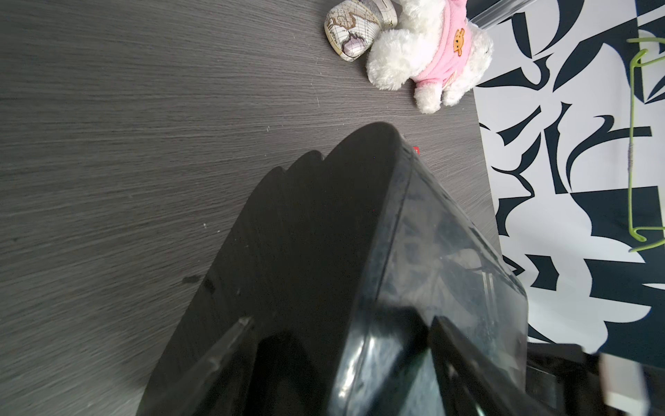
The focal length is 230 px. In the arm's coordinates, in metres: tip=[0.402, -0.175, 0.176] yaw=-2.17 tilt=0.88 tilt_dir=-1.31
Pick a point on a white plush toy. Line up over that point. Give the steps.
White plush toy: at (437, 49)
Spot straight below the gripper: (338, 331)
Gap right in the picture ≈ 0.271 m
Gap up in the picture ≈ 0.321 m
Picture right, in the arm's axes = (cos(yaw), sin(yaw)) = (cos(-2.17), sin(-2.17)) = (-0.564, -0.826)
Picture up, in the arm's axes = (-sin(yaw), cos(yaw)) = (0.826, -0.564)
Move = gap right × picture right + gap up × picture up = 0.271 × (-0.564, -0.826) + 0.321 × (0.826, -0.564) = (0.112, -0.405) m
Target = tip + move = (0.402, -0.175) + (0.112, -0.405) = (0.514, -0.580) m
Distance to move = √(0.112² + (-0.405)²) = 0.420 m
Lined up before moving (within 0.02 m)? 0.420 ≥ 0.02, so no
